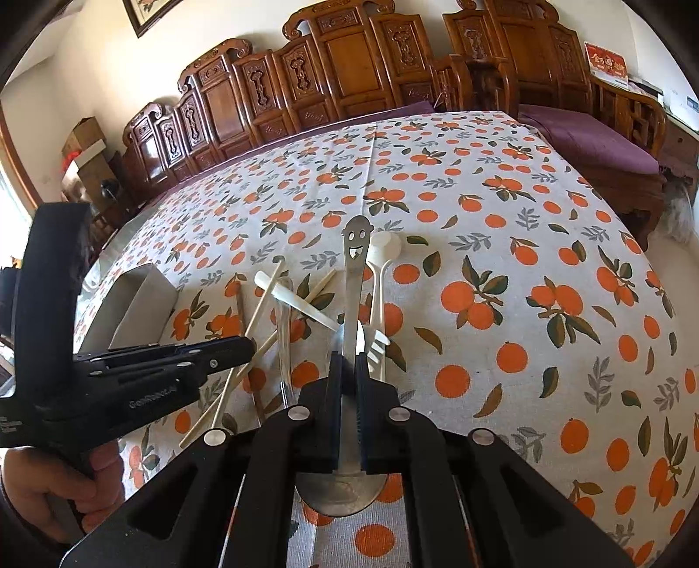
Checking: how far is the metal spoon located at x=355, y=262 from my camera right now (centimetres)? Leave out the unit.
14.9
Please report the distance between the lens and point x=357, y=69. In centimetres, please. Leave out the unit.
86.9
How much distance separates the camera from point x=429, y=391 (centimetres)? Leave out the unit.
14.7
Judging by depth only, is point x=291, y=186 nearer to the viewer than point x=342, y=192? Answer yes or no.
No
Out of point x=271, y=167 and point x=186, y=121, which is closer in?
point x=271, y=167
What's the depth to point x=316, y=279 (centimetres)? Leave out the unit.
23.5
